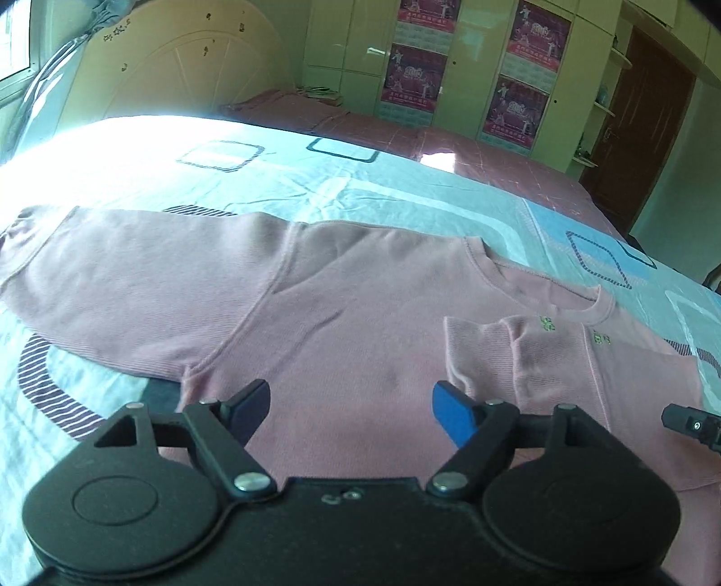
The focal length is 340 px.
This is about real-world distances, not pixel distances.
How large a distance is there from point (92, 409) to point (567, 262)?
487 millimetres

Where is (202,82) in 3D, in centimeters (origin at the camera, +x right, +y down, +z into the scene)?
(-62.1, -92.0, 105.2)

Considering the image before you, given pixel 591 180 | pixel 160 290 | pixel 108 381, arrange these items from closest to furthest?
pixel 108 381 < pixel 160 290 < pixel 591 180

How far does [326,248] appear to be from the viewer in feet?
0.924

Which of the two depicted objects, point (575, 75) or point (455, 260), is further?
point (575, 75)

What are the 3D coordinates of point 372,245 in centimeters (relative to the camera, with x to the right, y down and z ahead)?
(1.7, -5.4, 30.0)

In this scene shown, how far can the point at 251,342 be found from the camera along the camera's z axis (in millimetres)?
203

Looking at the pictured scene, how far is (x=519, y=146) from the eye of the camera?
199.3 centimetres

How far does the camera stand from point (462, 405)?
0.359 feet

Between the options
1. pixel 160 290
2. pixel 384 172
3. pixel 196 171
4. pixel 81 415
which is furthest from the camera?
pixel 384 172

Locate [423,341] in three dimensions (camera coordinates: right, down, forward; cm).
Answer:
(4.8, 2.5, 22.9)

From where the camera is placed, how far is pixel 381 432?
0.177m

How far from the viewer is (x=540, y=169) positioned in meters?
1.484

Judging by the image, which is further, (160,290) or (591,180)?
(591,180)

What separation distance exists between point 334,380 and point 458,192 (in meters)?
0.342

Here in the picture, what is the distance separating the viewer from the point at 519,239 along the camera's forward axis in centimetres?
36.9

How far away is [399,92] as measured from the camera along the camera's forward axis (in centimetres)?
196.1

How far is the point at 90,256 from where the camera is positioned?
23.1 cm

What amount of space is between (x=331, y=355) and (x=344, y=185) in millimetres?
250

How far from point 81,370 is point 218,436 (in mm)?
168

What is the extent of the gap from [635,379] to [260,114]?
5.261ft

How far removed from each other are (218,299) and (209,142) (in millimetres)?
346
